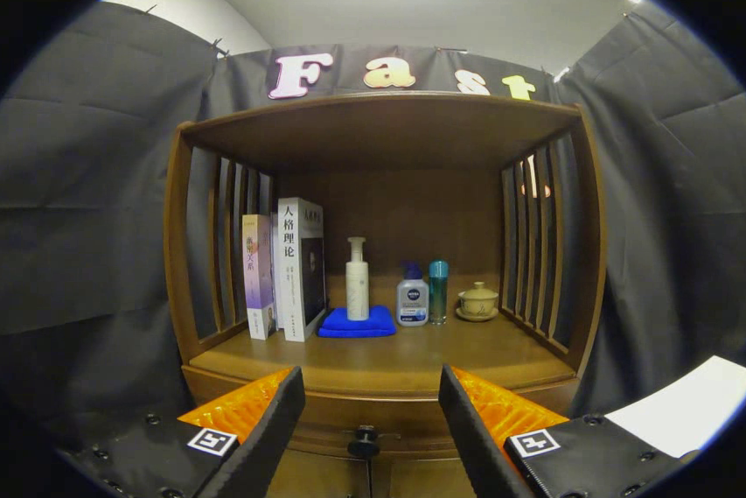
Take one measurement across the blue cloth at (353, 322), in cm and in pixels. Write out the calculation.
Physical size ≈ 12.7 cm
Endpoints: (321, 323), (393, 321)
Size in pixels = √((393 − 321)² + (323 − 321)²) = 72 px
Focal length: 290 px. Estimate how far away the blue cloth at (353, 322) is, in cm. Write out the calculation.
Distance from the camera = focal length × physical size ÷ size in pixels = 290 × 12.7 ÷ 72 = 51.2 cm
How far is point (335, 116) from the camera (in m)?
0.319
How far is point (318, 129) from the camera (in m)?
0.357
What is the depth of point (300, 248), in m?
0.448
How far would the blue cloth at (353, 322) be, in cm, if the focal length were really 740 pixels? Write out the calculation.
Distance from the camera = focal length × physical size ÷ size in pixels = 740 × 12.7 ÷ 72 = 130.5 cm
